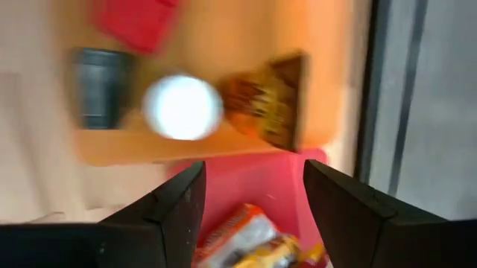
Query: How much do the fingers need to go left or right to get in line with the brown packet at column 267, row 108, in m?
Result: Right 0.016 m.
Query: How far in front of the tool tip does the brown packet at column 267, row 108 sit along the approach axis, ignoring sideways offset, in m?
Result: 0.109 m.
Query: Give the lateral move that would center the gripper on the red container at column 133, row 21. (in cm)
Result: Left 8.2 cm.
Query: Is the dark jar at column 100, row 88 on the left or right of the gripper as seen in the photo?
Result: Left.
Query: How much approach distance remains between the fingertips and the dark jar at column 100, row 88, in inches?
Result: 3.0 in.
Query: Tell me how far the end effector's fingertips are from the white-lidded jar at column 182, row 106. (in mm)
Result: 83 mm.
